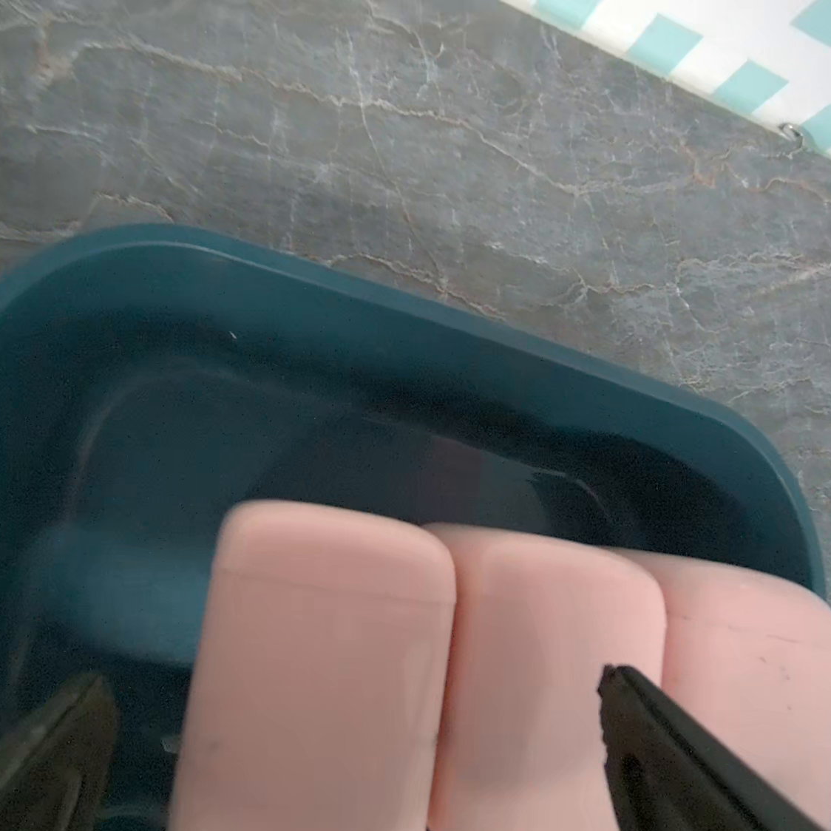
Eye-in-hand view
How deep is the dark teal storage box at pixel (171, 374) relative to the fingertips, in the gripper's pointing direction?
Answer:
101 mm
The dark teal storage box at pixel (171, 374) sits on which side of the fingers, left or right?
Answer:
left
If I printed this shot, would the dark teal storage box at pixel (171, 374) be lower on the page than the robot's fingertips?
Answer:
no
